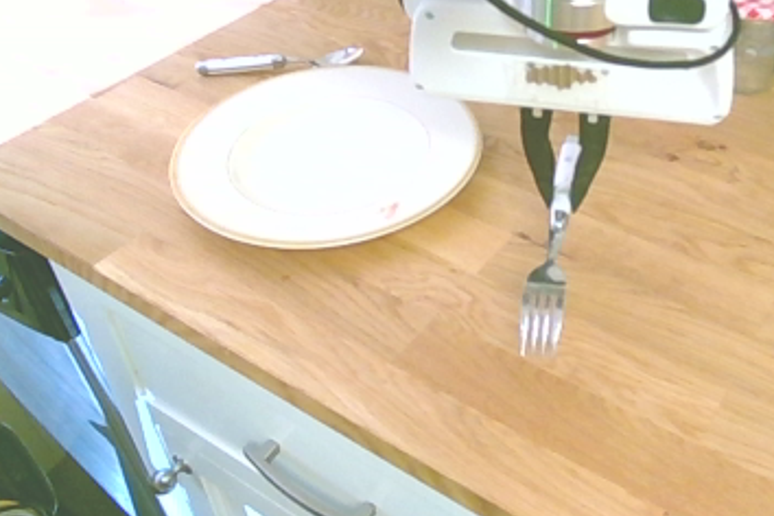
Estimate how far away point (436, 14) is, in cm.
50.2
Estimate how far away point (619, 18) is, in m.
0.46
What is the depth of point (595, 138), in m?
0.56
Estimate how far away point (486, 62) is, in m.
0.52
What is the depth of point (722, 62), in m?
0.48
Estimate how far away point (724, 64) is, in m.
0.48
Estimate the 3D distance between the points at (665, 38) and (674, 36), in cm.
1.1
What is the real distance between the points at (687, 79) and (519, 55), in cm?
10.0
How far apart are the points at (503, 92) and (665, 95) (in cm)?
9.9
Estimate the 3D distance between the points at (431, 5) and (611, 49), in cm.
10.7
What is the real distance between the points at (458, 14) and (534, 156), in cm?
12.0
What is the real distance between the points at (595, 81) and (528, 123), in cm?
6.1
